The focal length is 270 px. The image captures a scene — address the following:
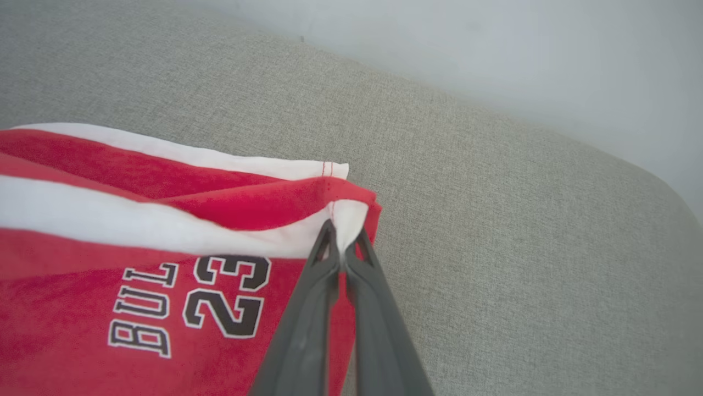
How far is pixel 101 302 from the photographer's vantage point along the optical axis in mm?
122

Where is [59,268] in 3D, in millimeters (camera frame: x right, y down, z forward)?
(-138, 34, 121)

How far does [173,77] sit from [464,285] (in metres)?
0.254

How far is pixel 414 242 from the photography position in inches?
7.03

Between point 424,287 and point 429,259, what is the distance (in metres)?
0.019

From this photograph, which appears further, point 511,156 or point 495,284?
point 511,156

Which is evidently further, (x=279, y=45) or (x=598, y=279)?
(x=279, y=45)

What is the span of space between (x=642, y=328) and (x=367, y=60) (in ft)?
1.243

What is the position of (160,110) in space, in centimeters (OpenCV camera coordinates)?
(-13.3, -6.0, 18.4)

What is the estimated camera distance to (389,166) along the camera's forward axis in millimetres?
199

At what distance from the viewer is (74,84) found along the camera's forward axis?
0.182 m

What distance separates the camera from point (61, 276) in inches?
4.80

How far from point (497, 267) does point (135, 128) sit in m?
0.260

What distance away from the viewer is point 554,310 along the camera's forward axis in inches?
7.06

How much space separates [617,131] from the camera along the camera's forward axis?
0.345 metres

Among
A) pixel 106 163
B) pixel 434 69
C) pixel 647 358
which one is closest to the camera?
pixel 106 163

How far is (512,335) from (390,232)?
99mm

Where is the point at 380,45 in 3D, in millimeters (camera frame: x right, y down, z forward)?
(36, -187, 332)

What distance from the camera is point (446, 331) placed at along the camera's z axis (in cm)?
16.1

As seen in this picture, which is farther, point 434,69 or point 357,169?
point 434,69

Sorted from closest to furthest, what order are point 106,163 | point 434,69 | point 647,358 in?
point 106,163, point 647,358, point 434,69

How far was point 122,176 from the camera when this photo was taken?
0.155 m

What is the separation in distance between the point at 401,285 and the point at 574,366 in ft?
0.415
